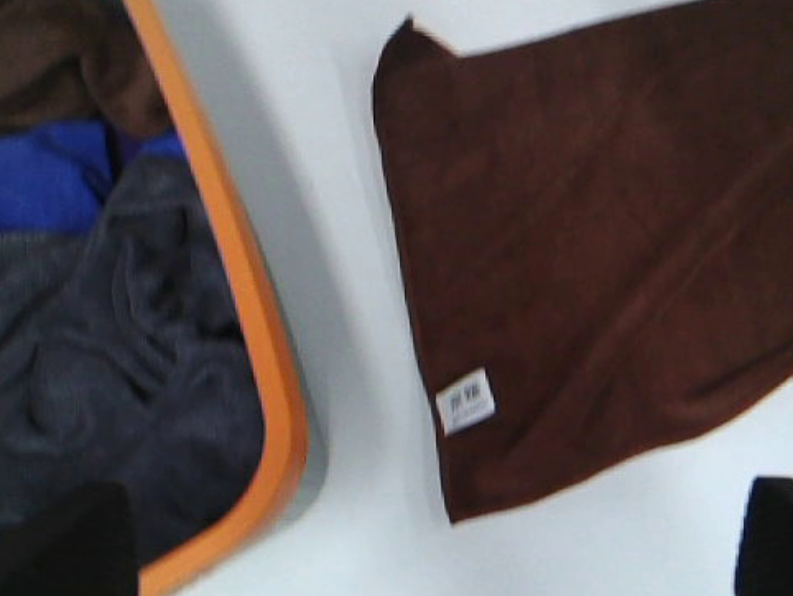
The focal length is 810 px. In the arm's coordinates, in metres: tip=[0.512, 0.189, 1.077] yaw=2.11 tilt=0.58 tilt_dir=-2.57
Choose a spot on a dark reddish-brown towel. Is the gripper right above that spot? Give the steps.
Dark reddish-brown towel: pixel (662, 213)
Going straight down, the gripper lands at: (437, 514)
Error right in the image ≈ 0.137 m
Error up in the image ≈ 0.182 m
Image right, in the arm's axes = (cos(yaw), sin(yaw)) = (cos(2.11), sin(2.11)) = (-0.513, 0.858)
Image up, in the arm's axes = (-sin(yaw), cos(yaw)) = (-0.858, -0.513)
Move = error right · image right + error up · image up = 0.137 · (-0.513, 0.858) + 0.182 · (-0.858, -0.513) = (-0.226, 0.024) m
New position = tip + move = (0.512, 0.189) + (-0.226, 0.024) = (0.286, 0.213) m
Distance to move = √((-0.226)² + 0.024²) = 0.227 m
Lined up (within 0.02 m)? 0.227 ≥ 0.02, so no
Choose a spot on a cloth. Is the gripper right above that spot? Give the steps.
Cloth: pixel (40, 180)
Going straight down, the gripper lands at: (437, 514)
Error right in the image ≈ -0.210 m
Error up in the image ≈ 0.171 m
Image right, in the arm's axes = (cos(yaw), sin(yaw)) = (cos(2.11), sin(2.11)) = (-0.513, 0.858)
Image up, in the arm's axes = (-sin(yaw), cos(yaw)) = (-0.858, -0.513)
Move = error right · image right + error up · image up = -0.210 · (-0.513, 0.858) + 0.171 · (-0.858, -0.513) = (-0.039, -0.268) m
New position = tip + move = (0.512, 0.189) + (-0.039, -0.268) = (0.473, -0.079) m
Distance to move = √((-0.039)² + (-0.268)²) = 0.271 m
Lined up (within 0.02 m)? 0.271 ≥ 0.02, so no
